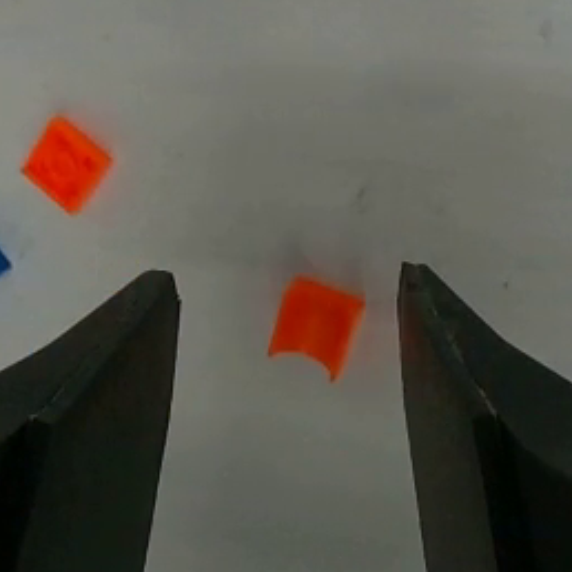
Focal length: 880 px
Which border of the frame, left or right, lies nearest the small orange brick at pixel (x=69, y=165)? Left
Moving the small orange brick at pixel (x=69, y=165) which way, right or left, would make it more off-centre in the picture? Left
